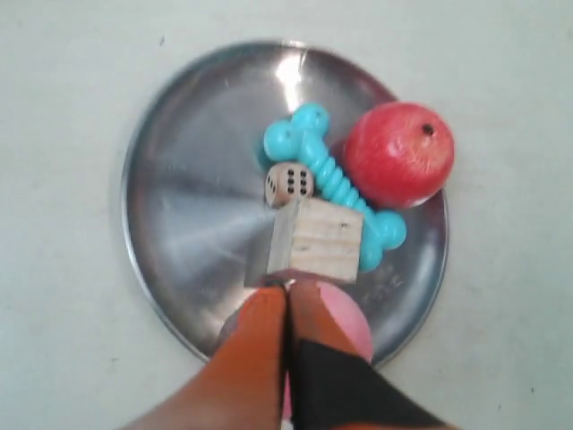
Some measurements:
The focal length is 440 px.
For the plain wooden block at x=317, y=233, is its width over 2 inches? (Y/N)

Y

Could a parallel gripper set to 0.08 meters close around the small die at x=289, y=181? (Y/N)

Y

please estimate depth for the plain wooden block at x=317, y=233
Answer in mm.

roughly 297 millimeters

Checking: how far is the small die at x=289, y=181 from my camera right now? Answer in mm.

roughly 325 millimeters

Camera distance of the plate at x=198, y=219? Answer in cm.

roughly 31.7 centimeters

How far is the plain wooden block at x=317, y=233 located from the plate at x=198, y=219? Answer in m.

roughly 0.087 meters

